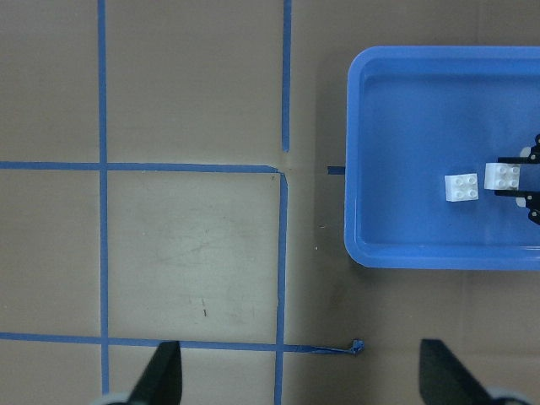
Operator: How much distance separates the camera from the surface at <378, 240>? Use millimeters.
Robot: ~510 mm
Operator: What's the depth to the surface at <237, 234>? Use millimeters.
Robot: ~520 mm
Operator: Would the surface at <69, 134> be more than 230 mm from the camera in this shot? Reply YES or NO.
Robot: YES
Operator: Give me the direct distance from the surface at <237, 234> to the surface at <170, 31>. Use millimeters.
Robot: ~276 mm
